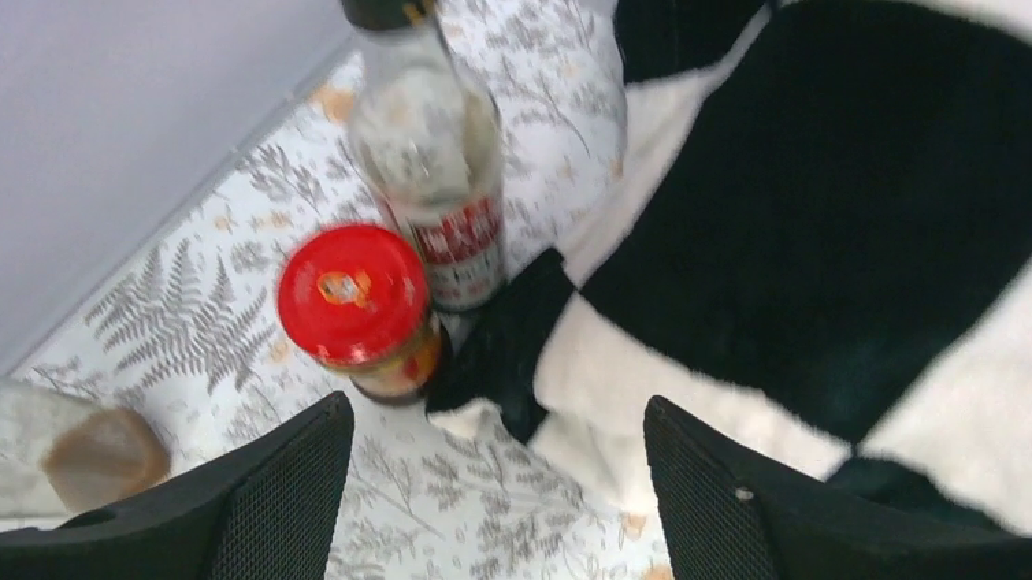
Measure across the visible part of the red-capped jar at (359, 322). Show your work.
Actual span: about 6.3 cm
Opposite edges: (327, 368), (412, 249)
Apparent span = sqrt((412 - 327)^2 + (368 - 249)^2) = 146 px
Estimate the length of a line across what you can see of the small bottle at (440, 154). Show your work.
Actual span: about 6.2 cm
Opposite edges: (354, 159), (502, 151)
Apparent span = sqrt((502 - 354)^2 + (159 - 151)^2) = 148 px
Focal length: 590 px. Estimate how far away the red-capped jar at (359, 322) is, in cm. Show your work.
Depth = focal length * actual span / apparent span = 590 * 6.3 / 146 = 25.5 cm
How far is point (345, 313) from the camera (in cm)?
25.1
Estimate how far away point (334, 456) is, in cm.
13.4
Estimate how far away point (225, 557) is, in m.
0.082
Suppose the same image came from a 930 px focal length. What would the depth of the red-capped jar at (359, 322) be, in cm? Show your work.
Depth = focal length * actual span / apparent span = 930 * 6.3 / 146 = 40.1 cm
